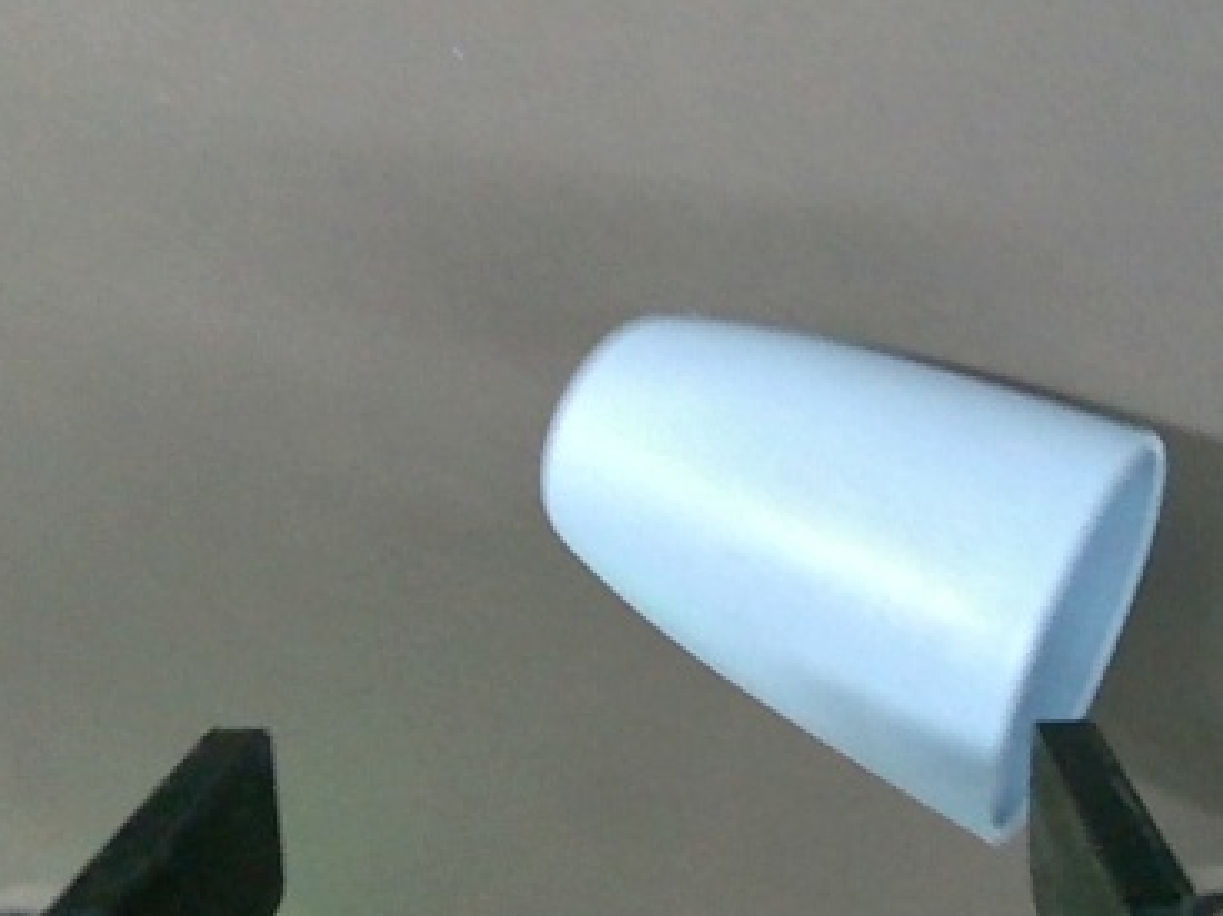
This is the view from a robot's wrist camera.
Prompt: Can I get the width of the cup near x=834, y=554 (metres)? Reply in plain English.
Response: The cup near x=834, y=554: about 0.070 m.

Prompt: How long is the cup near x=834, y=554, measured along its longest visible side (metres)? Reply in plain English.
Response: I make the cup near x=834, y=554 about 0.118 m.

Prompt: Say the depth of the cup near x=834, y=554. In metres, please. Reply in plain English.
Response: 0.214 m from the camera.

